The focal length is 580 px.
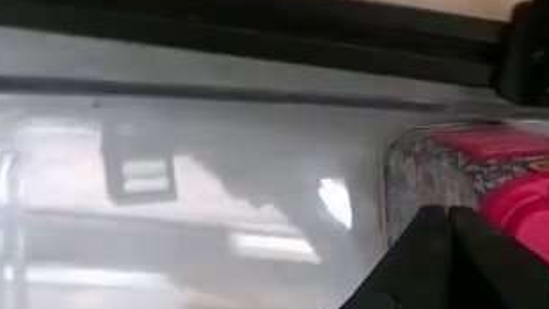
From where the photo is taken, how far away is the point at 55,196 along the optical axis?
180 millimetres

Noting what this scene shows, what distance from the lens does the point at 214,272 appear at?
0.612 feet

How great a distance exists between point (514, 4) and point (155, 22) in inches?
4.02

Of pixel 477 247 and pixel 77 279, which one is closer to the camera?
pixel 477 247

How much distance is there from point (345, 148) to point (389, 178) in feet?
0.06

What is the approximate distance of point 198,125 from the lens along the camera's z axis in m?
0.18

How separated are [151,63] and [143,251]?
5.6 centimetres

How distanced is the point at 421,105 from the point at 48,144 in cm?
10.9

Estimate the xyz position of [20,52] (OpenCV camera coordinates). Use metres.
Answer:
(-0.067, -0.028, 0.171)

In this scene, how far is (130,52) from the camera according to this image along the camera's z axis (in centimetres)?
17.2

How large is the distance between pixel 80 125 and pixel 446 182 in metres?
0.10

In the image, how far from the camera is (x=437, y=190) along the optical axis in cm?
13.5

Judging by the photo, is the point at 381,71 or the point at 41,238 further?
the point at 41,238

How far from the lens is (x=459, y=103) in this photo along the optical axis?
17.6 cm

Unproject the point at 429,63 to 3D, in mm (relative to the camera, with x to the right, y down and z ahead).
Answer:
(44, -26, 160)

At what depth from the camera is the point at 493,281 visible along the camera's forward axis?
2.78 inches

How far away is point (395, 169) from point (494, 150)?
0.145 feet

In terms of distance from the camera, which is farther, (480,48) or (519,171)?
(480,48)

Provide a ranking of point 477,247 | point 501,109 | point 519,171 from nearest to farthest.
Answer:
point 477,247
point 519,171
point 501,109

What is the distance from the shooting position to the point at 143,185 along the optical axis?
18.0cm

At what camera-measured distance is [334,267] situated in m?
0.19

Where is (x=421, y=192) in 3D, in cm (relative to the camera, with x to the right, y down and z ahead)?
(3.9, 1.0, 14.7)

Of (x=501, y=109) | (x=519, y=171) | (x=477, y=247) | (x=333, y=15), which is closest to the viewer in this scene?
(x=477, y=247)
